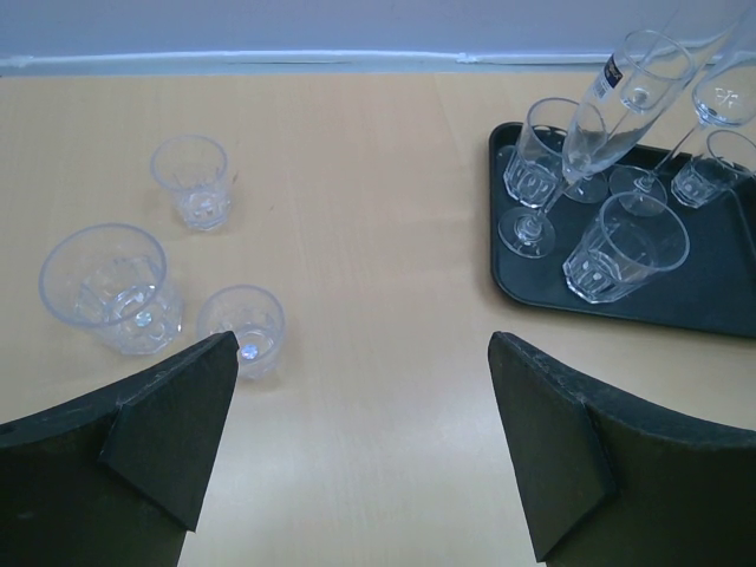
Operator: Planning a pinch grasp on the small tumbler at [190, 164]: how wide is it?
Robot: About 5.9 cm.
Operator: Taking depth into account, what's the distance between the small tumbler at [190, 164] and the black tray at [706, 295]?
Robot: Looks like 55.1 cm.
